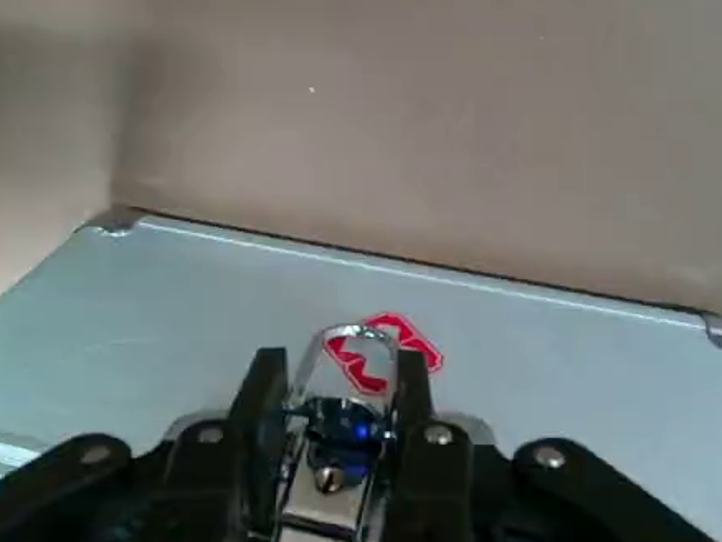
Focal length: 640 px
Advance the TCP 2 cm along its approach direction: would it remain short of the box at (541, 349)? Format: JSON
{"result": true}
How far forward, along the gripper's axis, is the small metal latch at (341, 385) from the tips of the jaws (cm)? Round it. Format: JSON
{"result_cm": 2}
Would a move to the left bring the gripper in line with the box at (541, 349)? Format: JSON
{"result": false}
